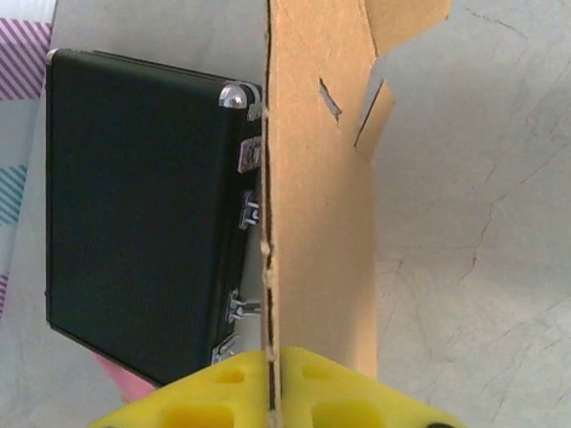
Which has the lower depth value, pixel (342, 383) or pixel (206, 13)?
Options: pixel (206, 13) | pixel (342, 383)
pixel (342, 383)
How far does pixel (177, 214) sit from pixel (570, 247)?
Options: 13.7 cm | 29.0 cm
29.0 cm
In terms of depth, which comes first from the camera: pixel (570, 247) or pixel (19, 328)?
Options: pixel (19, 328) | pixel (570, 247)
pixel (570, 247)
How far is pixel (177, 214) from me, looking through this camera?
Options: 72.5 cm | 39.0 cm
39.0 cm
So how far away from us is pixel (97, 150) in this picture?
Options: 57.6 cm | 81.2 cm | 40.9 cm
40.9 cm
